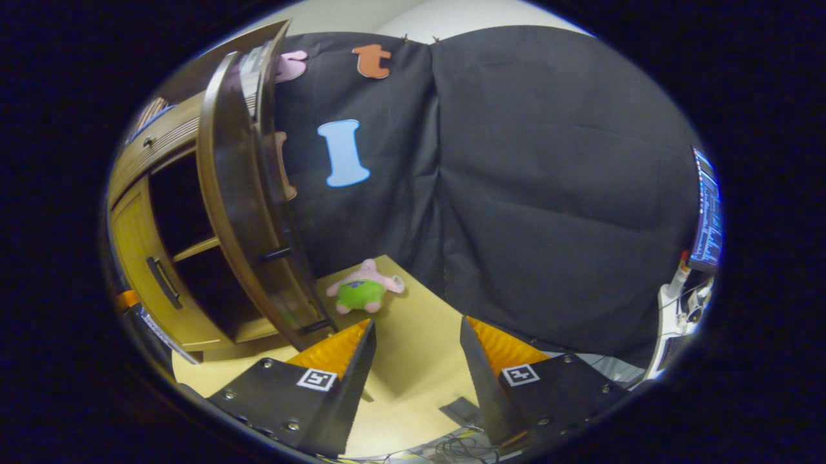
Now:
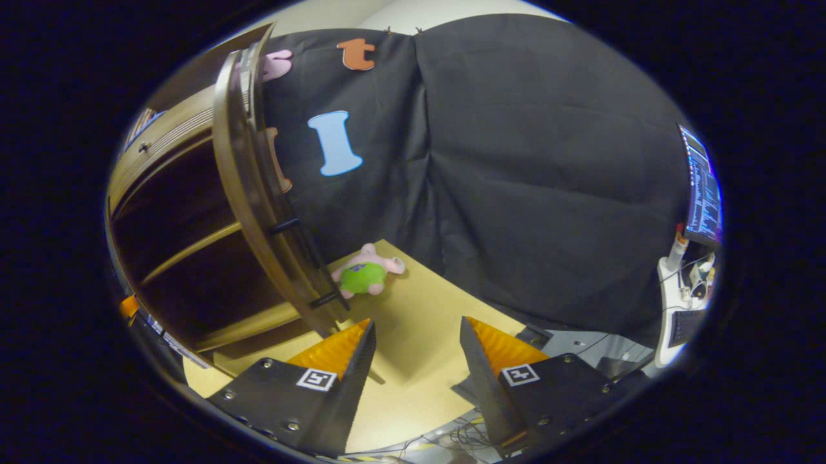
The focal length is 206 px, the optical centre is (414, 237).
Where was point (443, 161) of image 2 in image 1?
[452, 178]
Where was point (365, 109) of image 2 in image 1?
[376, 120]
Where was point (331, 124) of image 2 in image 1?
[341, 133]
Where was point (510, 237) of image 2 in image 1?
[514, 259]
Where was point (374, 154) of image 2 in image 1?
[382, 167]
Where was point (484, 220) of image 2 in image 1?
[489, 240]
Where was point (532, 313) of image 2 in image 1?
[531, 335]
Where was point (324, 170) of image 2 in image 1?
[330, 180]
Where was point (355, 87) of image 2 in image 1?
[368, 95]
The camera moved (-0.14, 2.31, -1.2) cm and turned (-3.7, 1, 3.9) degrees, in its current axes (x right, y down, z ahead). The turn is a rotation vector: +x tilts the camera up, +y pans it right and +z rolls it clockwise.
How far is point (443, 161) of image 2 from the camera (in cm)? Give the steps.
Match in image 1: (452, 178)
Lens distortion: too large to triangulate
Depth ≈ 82.8 cm
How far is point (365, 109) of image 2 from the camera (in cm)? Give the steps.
Match in image 1: (376, 120)
Lens distortion: too large to triangulate
Depth ≈ 65.9 cm
